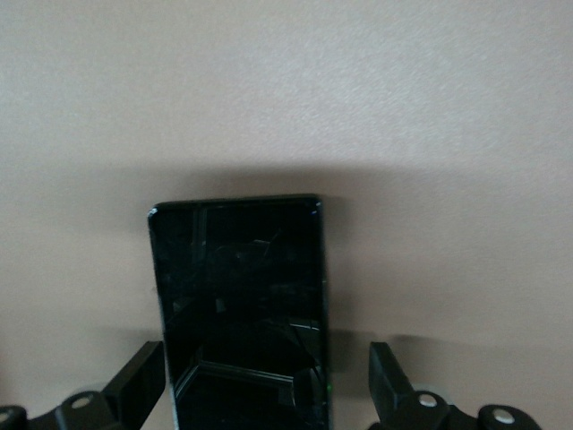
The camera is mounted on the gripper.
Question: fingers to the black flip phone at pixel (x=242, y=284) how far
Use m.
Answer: 0.05m

